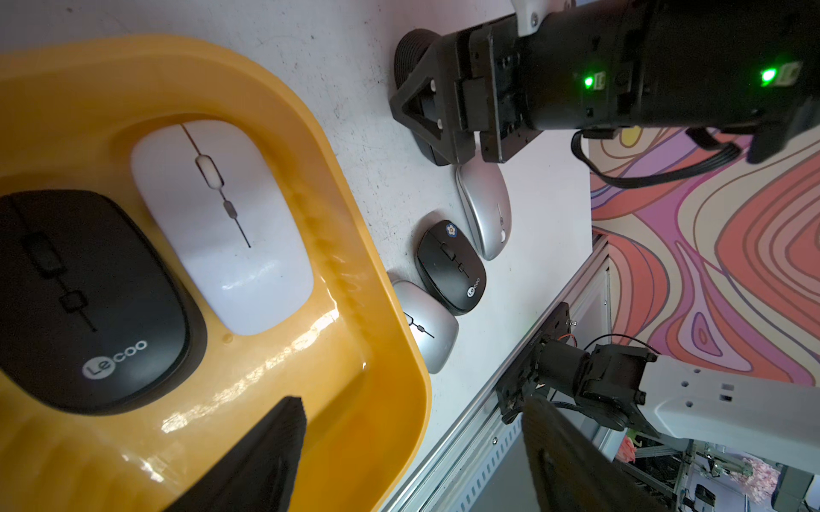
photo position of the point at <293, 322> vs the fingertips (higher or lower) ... Higher.
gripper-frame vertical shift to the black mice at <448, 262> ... Down by 0.04m.
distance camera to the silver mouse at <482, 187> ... 0.28m.
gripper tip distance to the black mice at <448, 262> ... 0.17m.
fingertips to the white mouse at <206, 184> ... 0.13m.
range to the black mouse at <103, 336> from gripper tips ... 0.13m.
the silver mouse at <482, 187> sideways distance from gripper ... Right by 0.07m.
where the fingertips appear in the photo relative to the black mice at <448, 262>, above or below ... Below.
